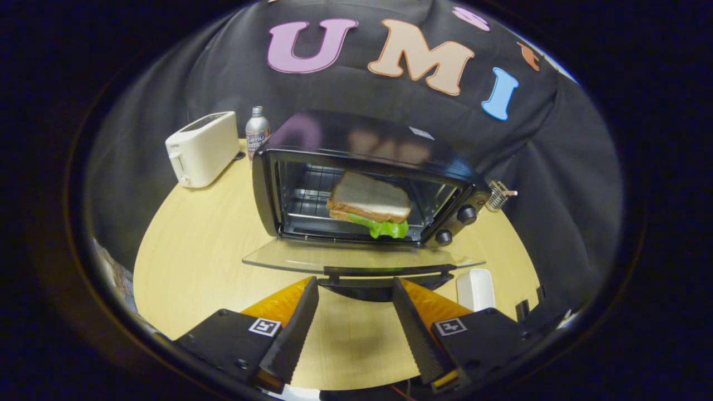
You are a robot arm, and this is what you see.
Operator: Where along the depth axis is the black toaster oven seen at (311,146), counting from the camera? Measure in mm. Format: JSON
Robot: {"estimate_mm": 184}
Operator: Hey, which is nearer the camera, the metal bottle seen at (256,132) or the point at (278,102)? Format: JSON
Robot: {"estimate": "metal bottle seen at (256,132)"}
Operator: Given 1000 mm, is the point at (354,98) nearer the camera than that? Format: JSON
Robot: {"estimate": true}
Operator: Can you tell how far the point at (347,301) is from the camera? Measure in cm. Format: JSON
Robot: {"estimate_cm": 24.3}
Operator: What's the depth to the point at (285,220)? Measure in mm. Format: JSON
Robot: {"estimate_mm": 269}
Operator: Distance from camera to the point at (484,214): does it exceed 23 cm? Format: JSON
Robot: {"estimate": true}
